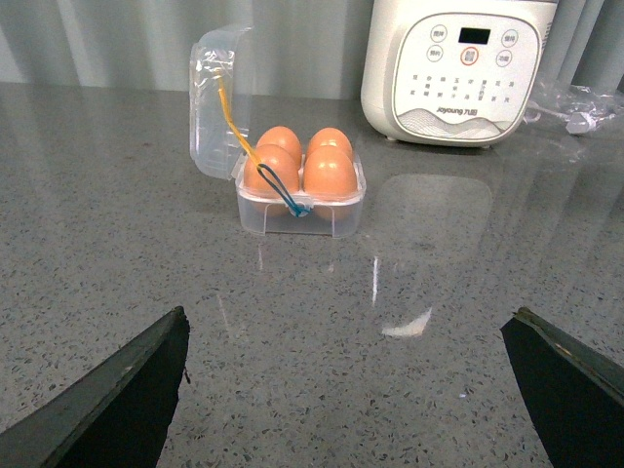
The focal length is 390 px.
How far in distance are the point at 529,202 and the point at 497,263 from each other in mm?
132

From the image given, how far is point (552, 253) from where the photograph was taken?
300 mm

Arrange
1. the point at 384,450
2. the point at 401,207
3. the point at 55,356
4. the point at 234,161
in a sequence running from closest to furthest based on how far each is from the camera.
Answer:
1. the point at 384,450
2. the point at 55,356
3. the point at 234,161
4. the point at 401,207

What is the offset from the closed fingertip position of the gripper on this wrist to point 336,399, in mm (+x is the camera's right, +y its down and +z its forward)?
(3, 53, 80)

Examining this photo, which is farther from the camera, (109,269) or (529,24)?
(529,24)

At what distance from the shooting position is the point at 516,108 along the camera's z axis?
0.44 m

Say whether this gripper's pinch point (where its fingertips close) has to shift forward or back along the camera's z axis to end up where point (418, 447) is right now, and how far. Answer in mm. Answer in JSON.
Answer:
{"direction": "forward", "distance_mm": 63}

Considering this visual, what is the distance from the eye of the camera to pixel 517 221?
34.3 cm

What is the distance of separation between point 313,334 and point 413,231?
0.473ft

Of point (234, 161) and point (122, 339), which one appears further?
point (234, 161)

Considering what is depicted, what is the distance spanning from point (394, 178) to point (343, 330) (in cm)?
23.1

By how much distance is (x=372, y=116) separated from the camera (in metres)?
0.50

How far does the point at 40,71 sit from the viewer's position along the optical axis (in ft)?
2.28

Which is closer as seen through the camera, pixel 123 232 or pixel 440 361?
pixel 440 361

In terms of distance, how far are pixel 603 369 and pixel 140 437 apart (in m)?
0.09

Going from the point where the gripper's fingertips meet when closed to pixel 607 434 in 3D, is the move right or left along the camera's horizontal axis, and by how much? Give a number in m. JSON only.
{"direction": "right", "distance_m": 0.046}

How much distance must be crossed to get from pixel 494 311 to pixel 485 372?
0.05 meters

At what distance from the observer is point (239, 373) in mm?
191

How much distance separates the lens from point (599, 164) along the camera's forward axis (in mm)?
480

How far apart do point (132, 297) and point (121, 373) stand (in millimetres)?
176

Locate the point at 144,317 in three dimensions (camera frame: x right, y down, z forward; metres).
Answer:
(-0.095, 0.044, 0.220)

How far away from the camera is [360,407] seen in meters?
0.18

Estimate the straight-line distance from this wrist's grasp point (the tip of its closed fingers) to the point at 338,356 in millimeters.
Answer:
110

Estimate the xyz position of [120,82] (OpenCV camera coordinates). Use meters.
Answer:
(-0.347, -0.286, 0.701)

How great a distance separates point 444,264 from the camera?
28.0 centimetres

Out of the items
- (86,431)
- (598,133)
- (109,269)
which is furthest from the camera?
(598,133)

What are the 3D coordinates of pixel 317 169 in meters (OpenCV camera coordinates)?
(0.004, -0.052, 0.288)
